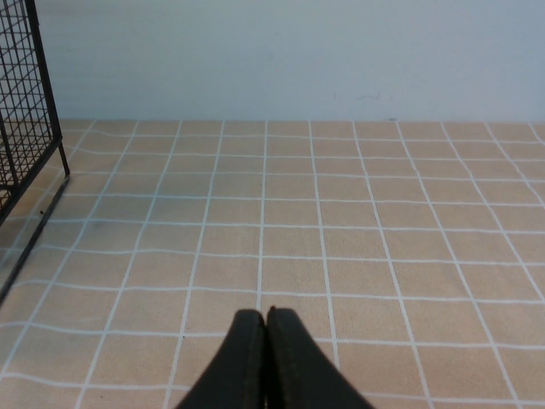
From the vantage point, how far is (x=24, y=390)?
286mm

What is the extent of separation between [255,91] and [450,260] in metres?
0.28

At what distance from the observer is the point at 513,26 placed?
1.731 feet

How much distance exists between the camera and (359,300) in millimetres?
357

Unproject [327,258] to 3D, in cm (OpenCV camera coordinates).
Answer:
(4.2, 4.1, 39.3)

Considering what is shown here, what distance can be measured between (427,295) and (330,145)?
228 mm

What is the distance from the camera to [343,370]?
0.31 m

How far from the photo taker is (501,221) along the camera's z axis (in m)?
0.44

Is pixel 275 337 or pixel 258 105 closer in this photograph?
pixel 275 337

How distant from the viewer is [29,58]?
51.6 cm

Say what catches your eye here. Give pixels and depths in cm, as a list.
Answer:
- bare tablecloth (357, 227): 42.7 cm

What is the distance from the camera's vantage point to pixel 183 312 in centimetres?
34.0

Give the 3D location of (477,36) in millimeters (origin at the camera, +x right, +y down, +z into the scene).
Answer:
(206, -169, 534)

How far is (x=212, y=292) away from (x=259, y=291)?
0.03 m

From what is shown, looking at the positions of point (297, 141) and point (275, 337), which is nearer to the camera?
point (275, 337)

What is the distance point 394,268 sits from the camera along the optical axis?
386mm

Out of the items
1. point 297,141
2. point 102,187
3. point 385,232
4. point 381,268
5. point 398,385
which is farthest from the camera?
point 297,141

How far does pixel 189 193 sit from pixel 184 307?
0.472ft
